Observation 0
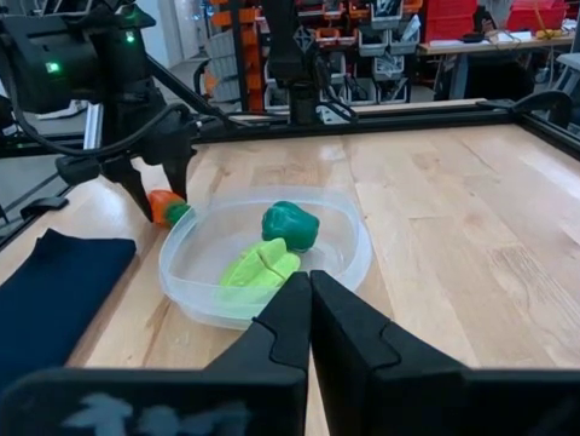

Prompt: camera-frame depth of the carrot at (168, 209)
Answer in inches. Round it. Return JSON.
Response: {"answer_in": 18}

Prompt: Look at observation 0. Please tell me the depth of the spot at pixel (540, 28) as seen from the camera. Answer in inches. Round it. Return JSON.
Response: {"answer_in": 98}

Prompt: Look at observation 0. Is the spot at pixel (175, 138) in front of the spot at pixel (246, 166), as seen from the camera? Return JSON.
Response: {"answer": true}

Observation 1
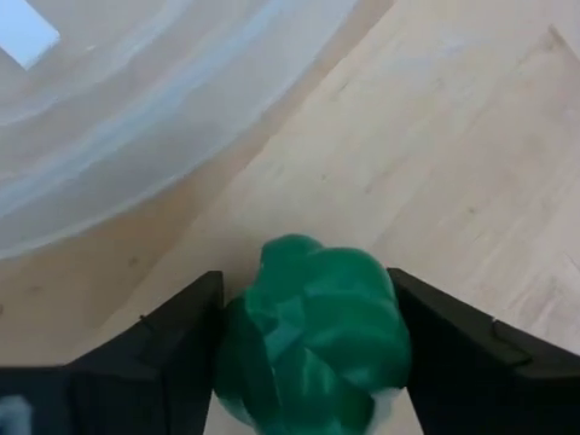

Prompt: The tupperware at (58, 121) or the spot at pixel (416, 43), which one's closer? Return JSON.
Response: {"answer": "tupperware at (58, 121)"}

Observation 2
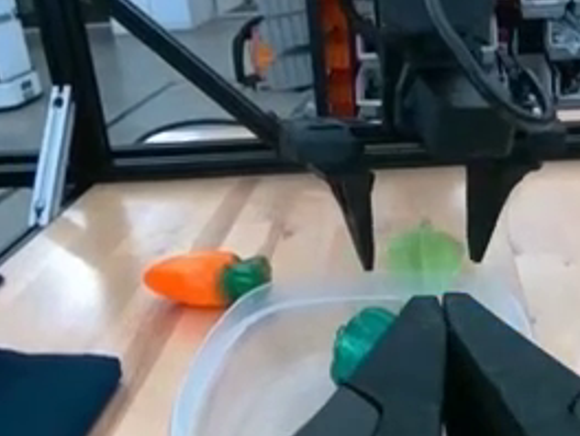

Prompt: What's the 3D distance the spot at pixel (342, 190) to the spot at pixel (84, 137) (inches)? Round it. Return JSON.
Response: {"answer_in": 18}

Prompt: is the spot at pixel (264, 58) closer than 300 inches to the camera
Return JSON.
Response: {"answer": true}

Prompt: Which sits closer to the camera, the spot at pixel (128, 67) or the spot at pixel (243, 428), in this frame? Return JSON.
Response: {"answer": "spot at pixel (243, 428)"}

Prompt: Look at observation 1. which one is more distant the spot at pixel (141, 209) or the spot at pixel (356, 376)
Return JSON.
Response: {"answer": "spot at pixel (141, 209)"}

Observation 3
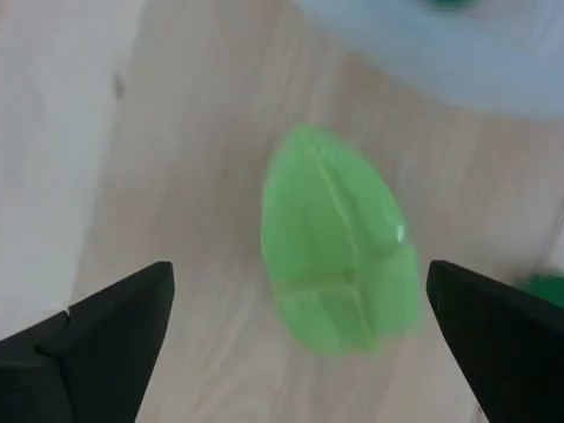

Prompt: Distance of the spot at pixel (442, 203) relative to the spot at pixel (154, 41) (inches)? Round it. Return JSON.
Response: {"answer_in": 5}

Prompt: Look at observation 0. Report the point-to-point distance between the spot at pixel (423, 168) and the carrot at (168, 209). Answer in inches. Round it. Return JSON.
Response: {"answer_in": 15}

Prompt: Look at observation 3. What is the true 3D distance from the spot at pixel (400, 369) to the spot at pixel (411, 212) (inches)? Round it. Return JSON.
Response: {"answer_in": 3}

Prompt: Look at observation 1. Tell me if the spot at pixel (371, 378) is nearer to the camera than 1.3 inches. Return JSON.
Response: {"answer": false}

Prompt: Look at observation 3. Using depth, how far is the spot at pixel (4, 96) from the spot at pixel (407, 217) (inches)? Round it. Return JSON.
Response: {"answer_in": 6}

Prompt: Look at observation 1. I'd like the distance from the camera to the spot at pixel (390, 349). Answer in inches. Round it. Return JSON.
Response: {"answer_in": 3}

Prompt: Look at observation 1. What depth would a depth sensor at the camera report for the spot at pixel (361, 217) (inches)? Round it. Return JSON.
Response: {"answer_in": 6}

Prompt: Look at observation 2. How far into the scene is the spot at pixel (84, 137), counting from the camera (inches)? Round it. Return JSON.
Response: {"answer_in": 32}

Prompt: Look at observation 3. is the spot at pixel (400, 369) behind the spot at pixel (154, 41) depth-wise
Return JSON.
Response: {"answer": true}

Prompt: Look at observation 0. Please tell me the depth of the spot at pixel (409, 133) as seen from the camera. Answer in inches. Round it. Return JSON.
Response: {"answer_in": 29}

